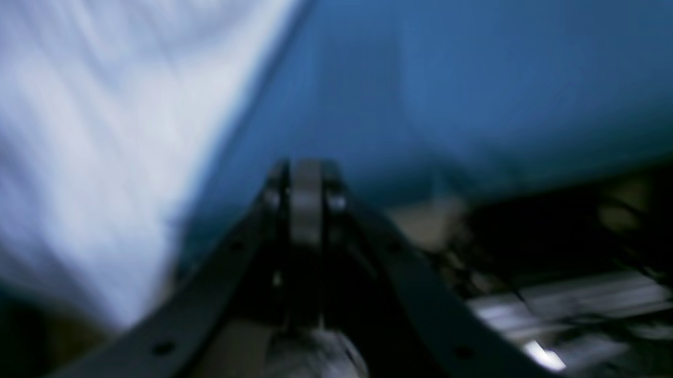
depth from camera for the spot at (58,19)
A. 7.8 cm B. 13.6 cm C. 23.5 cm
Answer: C. 23.5 cm
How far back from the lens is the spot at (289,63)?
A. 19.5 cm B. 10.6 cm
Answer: A. 19.5 cm
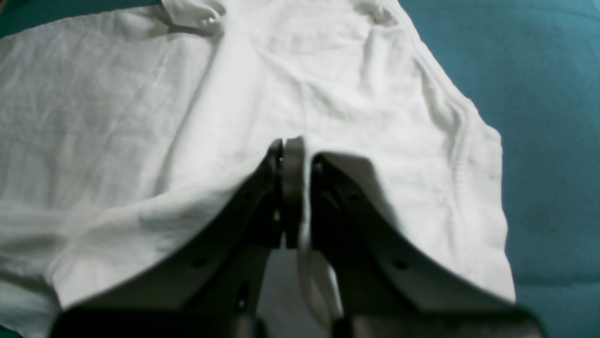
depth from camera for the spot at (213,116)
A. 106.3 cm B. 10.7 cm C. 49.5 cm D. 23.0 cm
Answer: D. 23.0 cm
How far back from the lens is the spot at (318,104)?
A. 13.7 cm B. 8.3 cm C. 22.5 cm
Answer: C. 22.5 cm
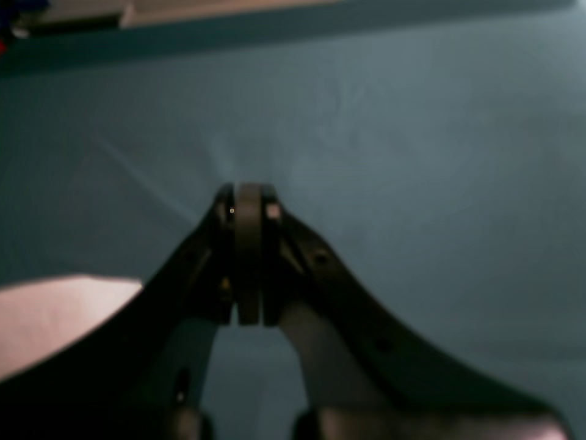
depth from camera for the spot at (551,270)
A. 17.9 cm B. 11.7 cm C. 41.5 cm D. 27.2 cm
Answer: D. 27.2 cm
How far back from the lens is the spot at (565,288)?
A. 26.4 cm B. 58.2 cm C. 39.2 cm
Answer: A. 26.4 cm
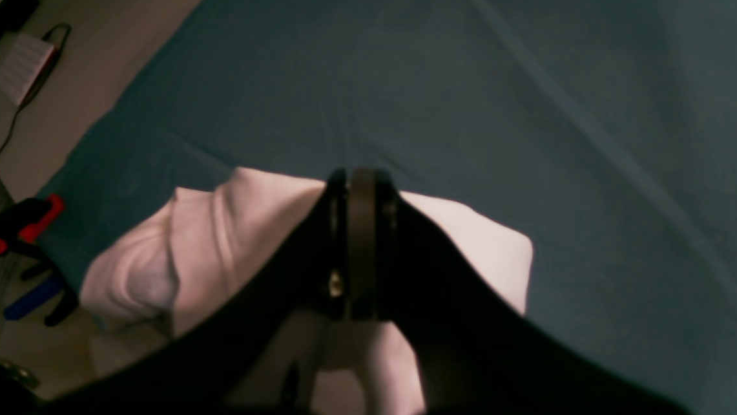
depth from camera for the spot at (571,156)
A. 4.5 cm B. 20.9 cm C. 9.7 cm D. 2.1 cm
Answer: B. 20.9 cm
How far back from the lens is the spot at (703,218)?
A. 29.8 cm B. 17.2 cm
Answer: B. 17.2 cm
